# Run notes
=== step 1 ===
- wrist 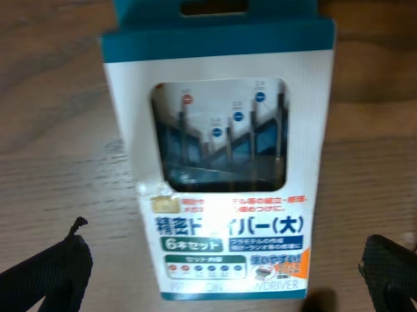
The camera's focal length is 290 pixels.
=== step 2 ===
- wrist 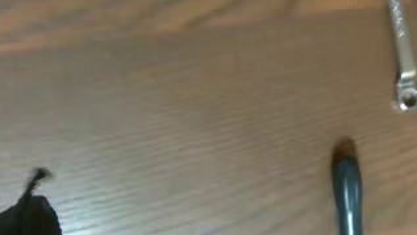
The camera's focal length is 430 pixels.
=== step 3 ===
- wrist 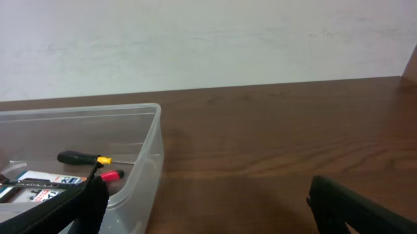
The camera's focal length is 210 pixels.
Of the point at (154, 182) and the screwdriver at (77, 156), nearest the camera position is the point at (154, 182).
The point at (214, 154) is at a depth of 371 millimetres.
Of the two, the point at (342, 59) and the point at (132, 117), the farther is the point at (342, 59).
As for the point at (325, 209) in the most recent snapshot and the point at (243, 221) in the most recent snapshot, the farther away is the point at (243, 221) in the most recent snapshot.
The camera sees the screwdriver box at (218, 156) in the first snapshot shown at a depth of 114 millimetres.
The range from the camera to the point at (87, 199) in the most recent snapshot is 82 millimetres.
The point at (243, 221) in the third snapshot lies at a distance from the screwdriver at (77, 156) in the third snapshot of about 289 millimetres.
